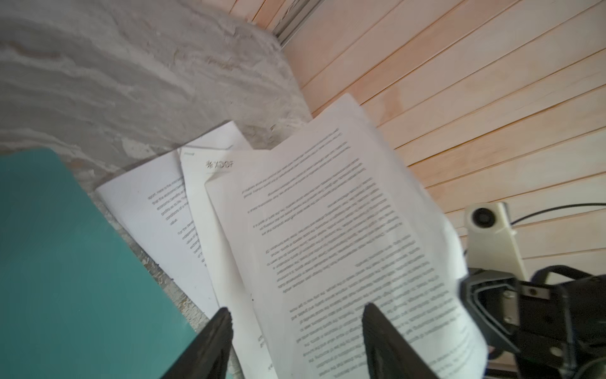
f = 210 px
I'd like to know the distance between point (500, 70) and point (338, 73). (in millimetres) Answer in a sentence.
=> It's about 328 mm.
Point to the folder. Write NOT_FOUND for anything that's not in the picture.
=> (65, 262)
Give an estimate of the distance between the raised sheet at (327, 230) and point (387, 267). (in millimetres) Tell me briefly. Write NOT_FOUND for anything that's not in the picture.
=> Around 64 mm.
